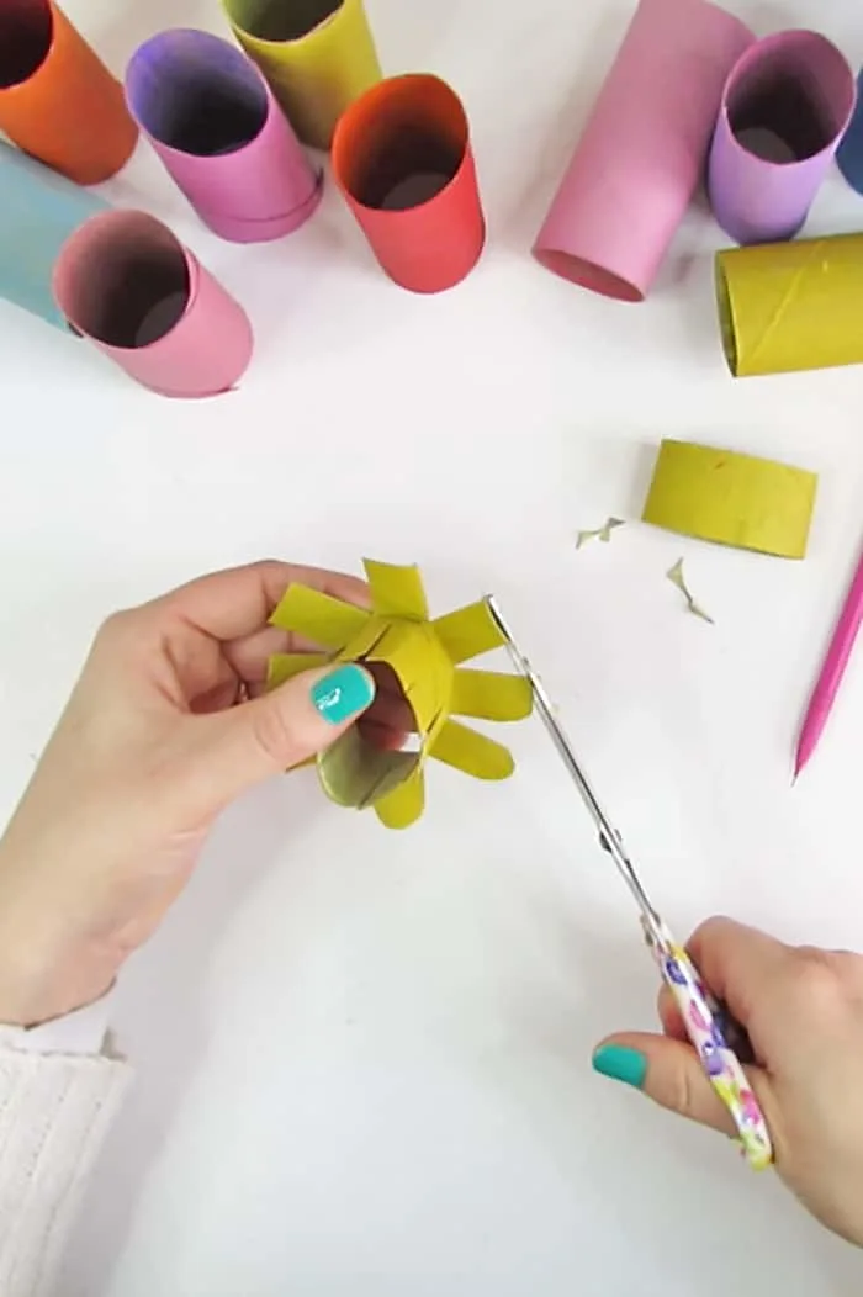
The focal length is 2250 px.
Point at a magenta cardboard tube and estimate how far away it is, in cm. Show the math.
Pixel: (222, 136)
Endpoints: (152, 38), (290, 232)
Apparent size = √((290 − 152)² + (232 − 38)²) = 238 px
Physical size ≈ 6.9 cm
Distance = focal length × physical size / apparent size = 2250 × 6.9 / 238 = 65.2 cm
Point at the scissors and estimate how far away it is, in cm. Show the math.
Pixel: (663, 945)
Endpoints: (488, 594), (772, 1158)
Apparent size = √((772 − 488)² + (1158 − 594)²) = 631 px
Physical size ≈ 16.4 cm
Distance = focal length × physical size / apparent size = 2250 × 16.4 / 631 = 58.5 cm
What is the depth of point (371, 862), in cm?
66.3
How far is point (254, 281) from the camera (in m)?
0.685
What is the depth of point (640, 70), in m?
0.643
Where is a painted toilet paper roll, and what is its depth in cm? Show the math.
Pixel: (413, 181)
Endpoints: (390, 78), (439, 291)
Apparent size = √((439 − 390)² + (291 − 78)²) = 219 px
Physical size ≈ 6.3 cm
Distance = focal length × physical size / apparent size = 2250 × 6.3 / 219 = 64.7 cm
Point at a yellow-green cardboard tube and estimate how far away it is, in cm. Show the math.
Pixel: (732, 499)
Endpoints: (654, 480), (811, 519)
Apparent size = √((811 − 654)² + (519 − 480)²) = 162 px
Physical size ≈ 4.7 cm
Distance = focal length × physical size / apparent size = 2250 × 4.7 / 162 = 65.3 cm
